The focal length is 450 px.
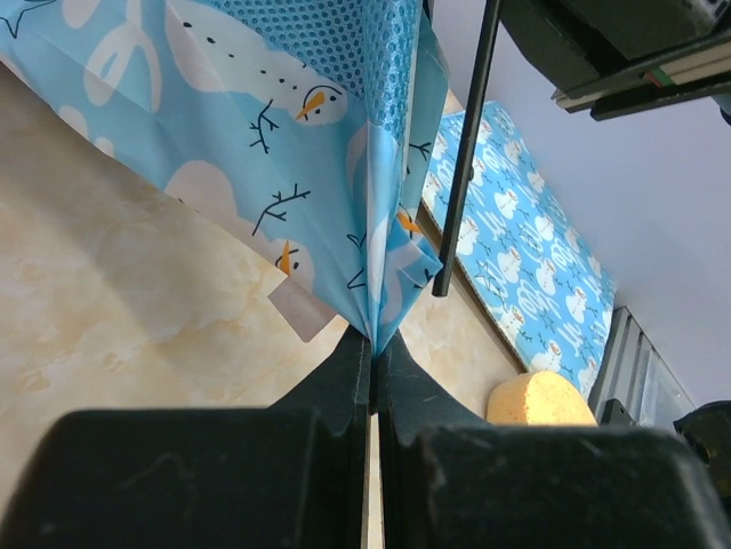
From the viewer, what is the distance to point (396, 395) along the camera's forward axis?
8.5 cm

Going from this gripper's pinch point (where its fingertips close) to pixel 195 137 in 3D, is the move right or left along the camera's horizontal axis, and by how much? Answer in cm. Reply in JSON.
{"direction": "left", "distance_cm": 5.8}

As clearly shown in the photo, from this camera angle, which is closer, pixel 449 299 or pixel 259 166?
pixel 259 166

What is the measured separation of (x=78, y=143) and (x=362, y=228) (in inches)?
7.84

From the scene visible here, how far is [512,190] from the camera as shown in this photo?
549mm

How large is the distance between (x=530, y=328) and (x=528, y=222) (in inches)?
6.62

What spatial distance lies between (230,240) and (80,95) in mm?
121

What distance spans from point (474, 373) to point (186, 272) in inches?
9.30

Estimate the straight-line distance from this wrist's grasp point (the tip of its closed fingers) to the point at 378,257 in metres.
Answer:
0.042

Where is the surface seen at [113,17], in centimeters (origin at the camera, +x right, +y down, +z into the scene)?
(-8.8, -8.8, 15.1)

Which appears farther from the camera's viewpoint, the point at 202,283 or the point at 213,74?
the point at 202,283

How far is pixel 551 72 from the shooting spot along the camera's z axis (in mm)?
129

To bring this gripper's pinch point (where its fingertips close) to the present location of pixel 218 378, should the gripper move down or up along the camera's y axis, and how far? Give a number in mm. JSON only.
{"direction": "down", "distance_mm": 34}

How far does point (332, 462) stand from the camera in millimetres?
47

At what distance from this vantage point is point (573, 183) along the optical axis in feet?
2.076

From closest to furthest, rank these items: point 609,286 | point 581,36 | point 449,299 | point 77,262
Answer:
point 581,36 → point 77,262 → point 449,299 → point 609,286

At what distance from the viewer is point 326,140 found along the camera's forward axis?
131 millimetres

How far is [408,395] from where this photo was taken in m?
0.085

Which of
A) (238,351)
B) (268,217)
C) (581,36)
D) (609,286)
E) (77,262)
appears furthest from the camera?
(609,286)

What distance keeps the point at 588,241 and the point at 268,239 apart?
24.54 inches

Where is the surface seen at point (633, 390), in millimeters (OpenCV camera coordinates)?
(321, 141, 542)

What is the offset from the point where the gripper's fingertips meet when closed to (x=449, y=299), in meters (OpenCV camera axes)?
(0.067, 0.001, 0.238)

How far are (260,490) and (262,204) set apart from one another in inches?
4.53

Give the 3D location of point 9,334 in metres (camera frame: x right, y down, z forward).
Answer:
(-0.149, 0.024, 0.181)

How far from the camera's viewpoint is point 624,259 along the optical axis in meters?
0.634

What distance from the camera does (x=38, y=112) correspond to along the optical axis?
22.8 centimetres
